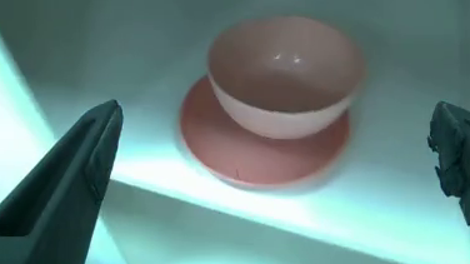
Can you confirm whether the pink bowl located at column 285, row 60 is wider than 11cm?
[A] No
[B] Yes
[B]
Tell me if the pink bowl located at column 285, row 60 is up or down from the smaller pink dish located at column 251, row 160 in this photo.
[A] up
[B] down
[A]
